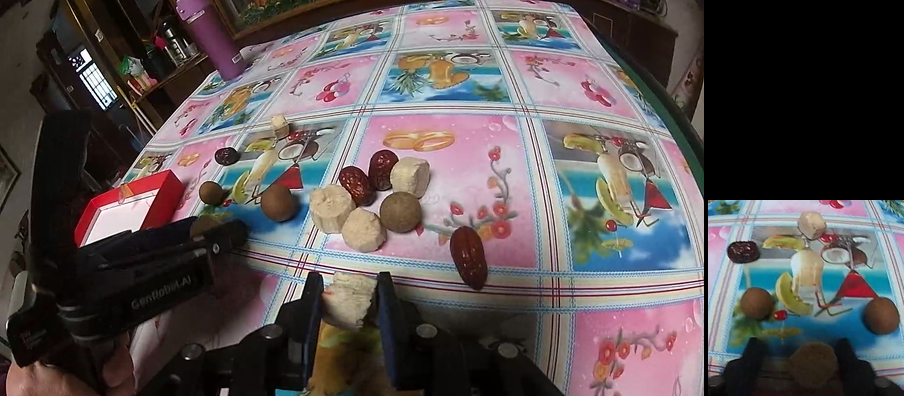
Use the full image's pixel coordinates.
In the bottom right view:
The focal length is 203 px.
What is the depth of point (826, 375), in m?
0.095
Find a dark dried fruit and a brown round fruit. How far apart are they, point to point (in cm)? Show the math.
Dark dried fruit: pixel (743, 251), depth ~ 15.5 cm
Brown round fruit: pixel (813, 365), depth ~ 9.6 cm
Gap across the image ~ 8.6 cm
Depth gap = 15.5 - 9.6 = 5.9 cm
Distance = sqrt(gap across the image**2 + depth gap**2) = sqrt(8.6**2 + 5.9**2) = 10.4 cm
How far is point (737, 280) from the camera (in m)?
0.156
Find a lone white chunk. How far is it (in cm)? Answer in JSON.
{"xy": [812, 225], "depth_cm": 16.9}
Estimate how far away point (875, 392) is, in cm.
7.2
